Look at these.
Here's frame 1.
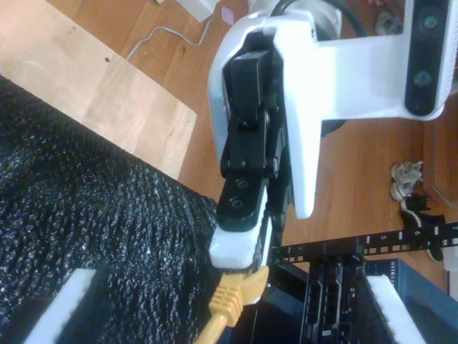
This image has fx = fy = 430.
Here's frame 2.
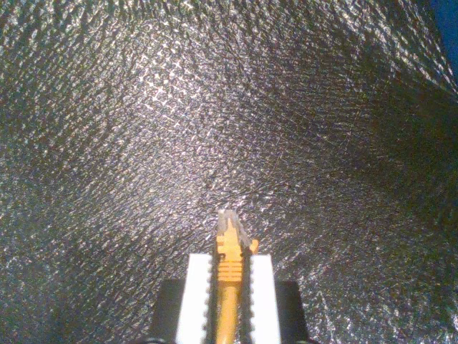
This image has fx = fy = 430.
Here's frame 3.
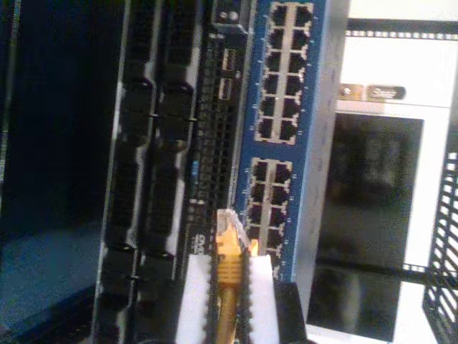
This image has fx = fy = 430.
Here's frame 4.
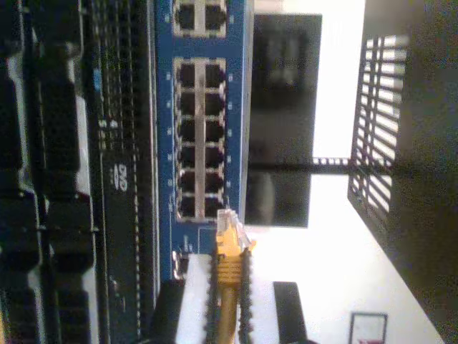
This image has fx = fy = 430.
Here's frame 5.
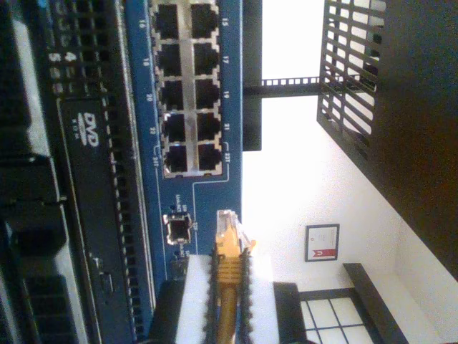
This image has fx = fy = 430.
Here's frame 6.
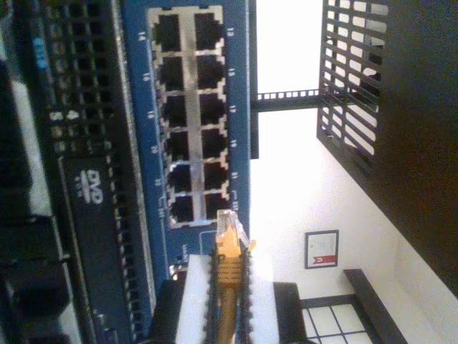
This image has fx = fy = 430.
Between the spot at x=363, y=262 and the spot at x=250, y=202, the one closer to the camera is the spot at x=250, y=202.
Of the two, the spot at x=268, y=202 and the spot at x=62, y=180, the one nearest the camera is the spot at x=62, y=180.
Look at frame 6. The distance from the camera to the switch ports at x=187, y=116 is 0.17 meters.
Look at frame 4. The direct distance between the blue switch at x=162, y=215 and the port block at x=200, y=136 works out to 0.05 meters.
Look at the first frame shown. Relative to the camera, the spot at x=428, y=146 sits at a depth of 4.34 meters.
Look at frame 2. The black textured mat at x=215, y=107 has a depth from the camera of 0.37 meters.
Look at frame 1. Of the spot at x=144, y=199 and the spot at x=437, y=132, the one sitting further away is the spot at x=437, y=132.
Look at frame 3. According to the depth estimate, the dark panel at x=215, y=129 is 0.28 meters from the camera.
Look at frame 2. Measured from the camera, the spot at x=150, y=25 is 0.38 meters away.
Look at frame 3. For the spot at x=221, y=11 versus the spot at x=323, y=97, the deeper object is the spot at x=323, y=97.
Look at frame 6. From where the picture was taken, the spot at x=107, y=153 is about 0.16 meters away.
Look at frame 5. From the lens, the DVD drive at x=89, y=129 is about 0.17 meters away.
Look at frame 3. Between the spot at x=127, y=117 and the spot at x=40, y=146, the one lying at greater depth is the spot at x=40, y=146.
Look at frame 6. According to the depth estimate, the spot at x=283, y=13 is 2.46 meters from the camera.
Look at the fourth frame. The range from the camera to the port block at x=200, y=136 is 0.23 meters.
